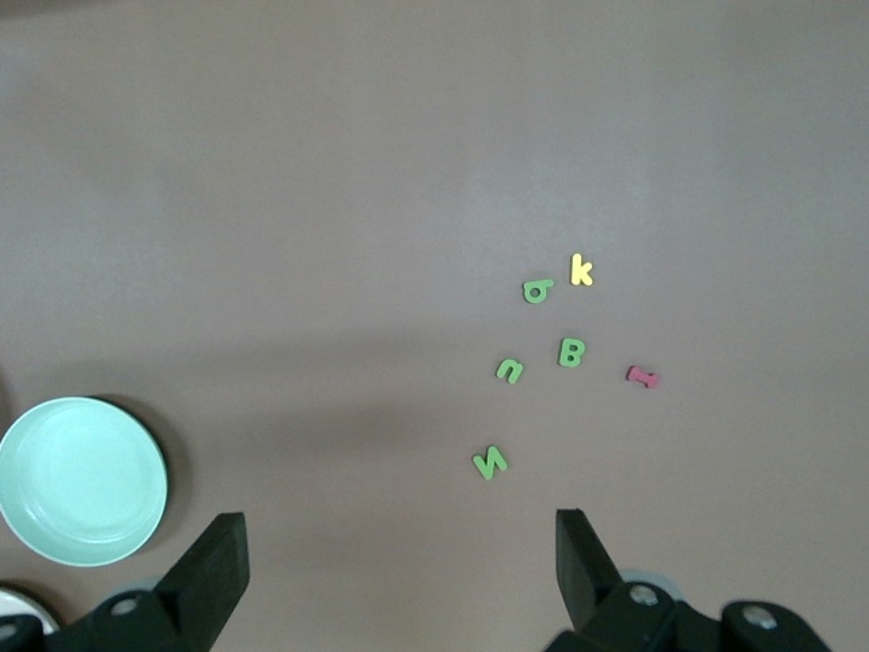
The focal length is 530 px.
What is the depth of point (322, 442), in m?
0.607
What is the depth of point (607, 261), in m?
0.576
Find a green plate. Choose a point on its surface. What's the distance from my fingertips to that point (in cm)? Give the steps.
Where the fingertips would meet: pixel (402, 519), depth ≈ 16.4 cm
Green plate: pixel (83, 469), depth ≈ 60.9 cm
Forward = object depth − fingertip depth = 60.9 − 16.4 = 44.5 cm
Right of the fingertips ≈ -40.4 cm
Down from the fingertips ≈ 10.6 cm
Total distance = √(forward² + right² + down²) = √(44.5² + (-40.4)² + 10.6²) = 61.0 cm
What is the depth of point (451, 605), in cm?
62.3
